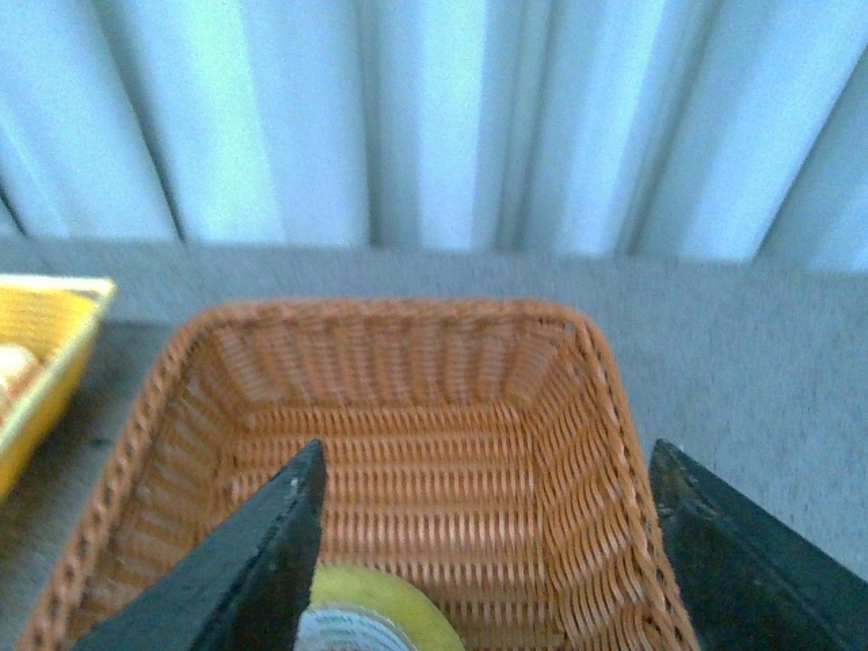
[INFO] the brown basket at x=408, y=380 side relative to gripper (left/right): left
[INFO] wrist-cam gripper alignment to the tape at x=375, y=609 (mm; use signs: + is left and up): [30, -121]
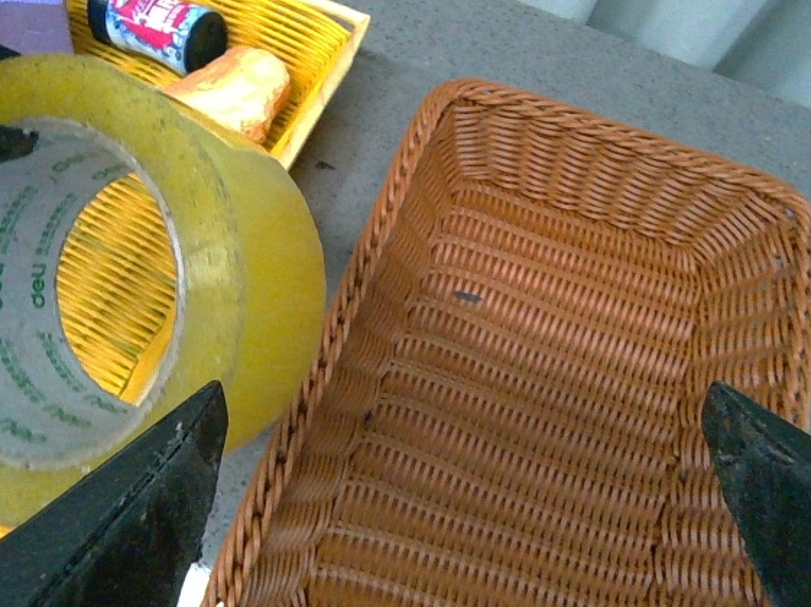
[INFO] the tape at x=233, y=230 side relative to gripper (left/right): left
